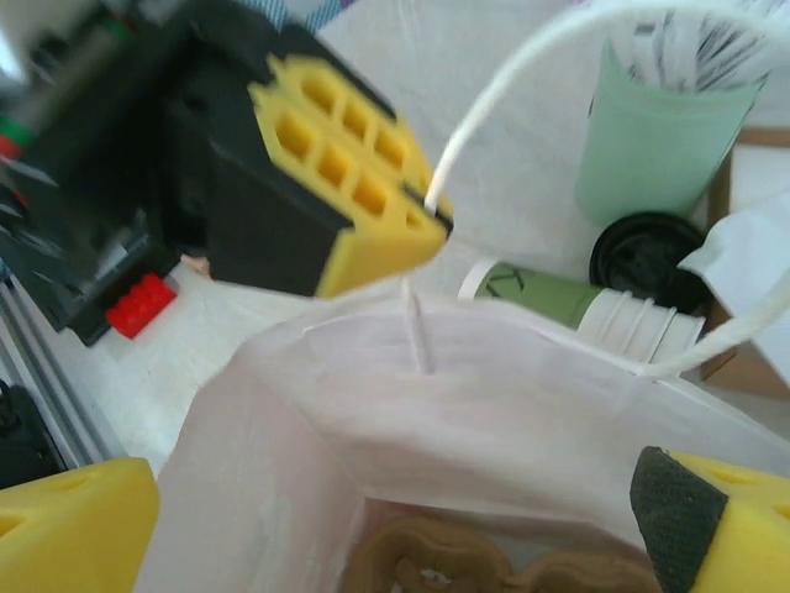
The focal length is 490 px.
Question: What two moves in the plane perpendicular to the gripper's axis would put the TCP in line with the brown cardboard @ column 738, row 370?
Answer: 9.3 inches right; 4.6 inches down

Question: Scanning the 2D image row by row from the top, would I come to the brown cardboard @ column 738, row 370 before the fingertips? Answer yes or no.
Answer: yes

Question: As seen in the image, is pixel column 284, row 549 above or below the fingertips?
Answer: below

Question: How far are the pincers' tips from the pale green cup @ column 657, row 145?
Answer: 13.3 inches

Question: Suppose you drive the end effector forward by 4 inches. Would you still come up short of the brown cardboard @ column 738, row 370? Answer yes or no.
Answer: yes

